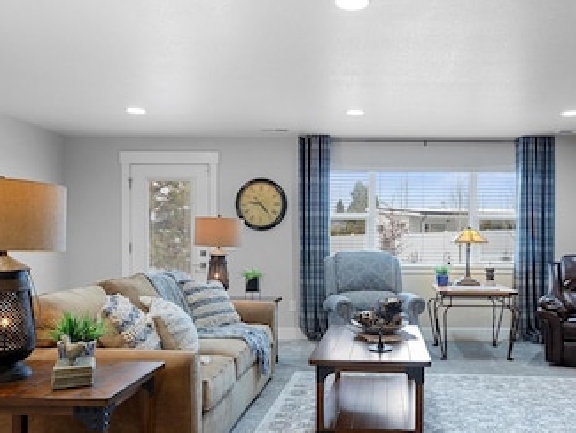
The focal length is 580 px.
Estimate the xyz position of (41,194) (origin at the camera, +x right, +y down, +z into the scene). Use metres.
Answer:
(-0.88, -0.07, 2.25)

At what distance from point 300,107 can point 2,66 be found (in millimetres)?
2163

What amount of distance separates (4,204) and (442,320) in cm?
507

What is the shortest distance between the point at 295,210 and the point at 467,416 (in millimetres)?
3506

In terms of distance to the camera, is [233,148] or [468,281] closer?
[468,281]

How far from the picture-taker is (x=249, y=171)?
21.6 feet

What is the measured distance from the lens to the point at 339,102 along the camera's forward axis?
190 inches

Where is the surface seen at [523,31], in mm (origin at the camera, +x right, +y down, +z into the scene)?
(1292, -1009, 3086)

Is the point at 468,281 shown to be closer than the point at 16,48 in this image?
No

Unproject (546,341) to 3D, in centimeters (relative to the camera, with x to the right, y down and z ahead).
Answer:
(233, 112, 486)

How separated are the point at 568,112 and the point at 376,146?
2127 mm

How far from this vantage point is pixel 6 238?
2.17m

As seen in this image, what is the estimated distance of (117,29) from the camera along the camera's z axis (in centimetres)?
339

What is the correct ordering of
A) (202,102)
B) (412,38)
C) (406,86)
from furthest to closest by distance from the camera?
(202,102) > (406,86) > (412,38)

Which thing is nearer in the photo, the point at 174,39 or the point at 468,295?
the point at 174,39

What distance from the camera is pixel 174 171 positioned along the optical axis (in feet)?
22.1

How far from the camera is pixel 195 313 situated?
4.16 m

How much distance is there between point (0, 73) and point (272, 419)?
3010mm

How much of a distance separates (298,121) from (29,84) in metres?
2.24

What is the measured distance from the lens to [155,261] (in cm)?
671

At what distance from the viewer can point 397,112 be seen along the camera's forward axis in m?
5.11

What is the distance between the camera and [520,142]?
6.11 m

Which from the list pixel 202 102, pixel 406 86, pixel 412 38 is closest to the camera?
pixel 412 38
